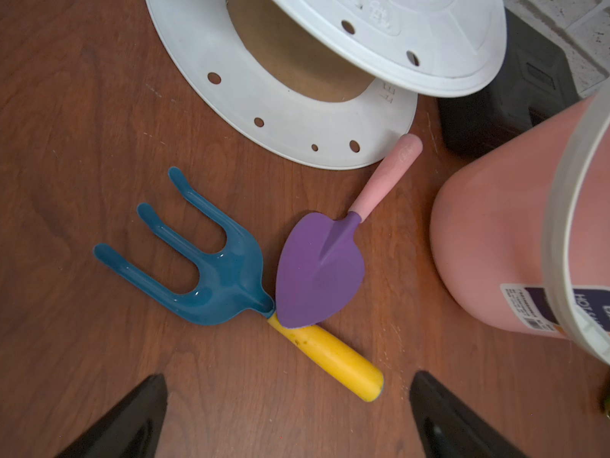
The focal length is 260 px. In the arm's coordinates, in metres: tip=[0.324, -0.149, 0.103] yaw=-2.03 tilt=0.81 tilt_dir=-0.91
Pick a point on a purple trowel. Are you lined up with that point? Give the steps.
Purple trowel: pixel (322, 261)
Spot straight below the gripper: (234, 345)
Offset right in the picture ≈ 0.065 m
Offset up in the picture ≈ 0.056 m
Picture right, in the arm's axes = (cos(yaw), sin(yaw)) = (cos(-2.03), sin(-2.03)) = (-0.443, -0.896)
Picture up, in the arm's axes = (-sin(yaw), cos(yaw)) = (0.896, -0.443)
Move = offset right * picture right + offset up * picture up = 0.065 * (-0.443, -0.896) + 0.056 * (0.896, -0.443) = (0.021, -0.083) m
New position = tip + move = (0.324, -0.149) + (0.021, -0.083) = (0.345, -0.232) m
Distance to move = sqrt(0.021^2 + (-0.083)^2) = 0.086 m
Lined up (within 0.02 m)? 0.086 >= 0.02, so no
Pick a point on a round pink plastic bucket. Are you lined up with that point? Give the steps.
Round pink plastic bucket: pixel (545, 212)
Spot straight below the gripper: (234, 345)
Offset right in the picture ≈ 0.157 m
Offset up in the picture ≈ 0.074 m
Picture right, in the arm's axes = (cos(yaw), sin(yaw)) = (cos(-2.03), sin(-2.03)) = (-0.443, -0.896)
Picture up, in the arm's axes = (-sin(yaw), cos(yaw)) = (0.896, -0.443)
Move = offset right * picture right + offset up * picture up = 0.157 * (-0.443, -0.896) + 0.074 * (0.896, -0.443) = (-0.003, -0.173) m
New position = tip + move = (0.324, -0.149) + (-0.003, -0.173) = (0.321, -0.322) m
Distance to move = sqrt((-0.003)^2 + (-0.173)^2) = 0.173 m
Lined up (within 0.02 m)? 0.173 >= 0.02, so no
